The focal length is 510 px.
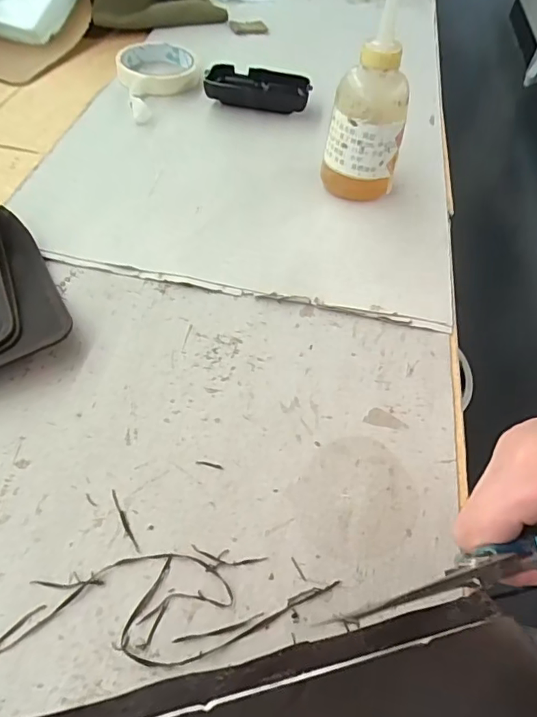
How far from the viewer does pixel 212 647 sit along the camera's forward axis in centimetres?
23.5

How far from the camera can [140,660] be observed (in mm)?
229

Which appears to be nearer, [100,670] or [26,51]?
[100,670]

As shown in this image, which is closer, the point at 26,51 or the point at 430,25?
the point at 26,51

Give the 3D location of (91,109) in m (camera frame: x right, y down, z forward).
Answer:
(-0.179, -0.253, 0.518)

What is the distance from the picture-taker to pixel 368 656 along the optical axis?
0.161 m

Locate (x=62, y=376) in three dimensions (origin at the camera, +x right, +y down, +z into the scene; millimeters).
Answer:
(-130, 11, 322)

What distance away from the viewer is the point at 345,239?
42.7 cm

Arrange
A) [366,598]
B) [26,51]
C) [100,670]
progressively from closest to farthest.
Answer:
[100,670] → [366,598] → [26,51]

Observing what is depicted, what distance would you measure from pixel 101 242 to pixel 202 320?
112mm

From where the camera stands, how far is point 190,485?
11.14 inches

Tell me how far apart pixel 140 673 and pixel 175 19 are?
2.383 feet

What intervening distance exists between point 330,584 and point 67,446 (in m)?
0.164

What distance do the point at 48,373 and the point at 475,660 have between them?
275 mm

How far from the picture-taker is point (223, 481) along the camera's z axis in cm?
28.6

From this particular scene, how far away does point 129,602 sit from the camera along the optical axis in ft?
0.804

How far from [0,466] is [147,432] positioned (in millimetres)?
80

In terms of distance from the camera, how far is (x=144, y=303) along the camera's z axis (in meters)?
0.366

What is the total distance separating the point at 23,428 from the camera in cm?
29.6

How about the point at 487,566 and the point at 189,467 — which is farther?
the point at 189,467

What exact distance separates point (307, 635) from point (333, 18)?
867 millimetres

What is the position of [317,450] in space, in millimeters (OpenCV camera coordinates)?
(29, 54, 302)

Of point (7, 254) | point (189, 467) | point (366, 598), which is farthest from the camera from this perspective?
point (7, 254)
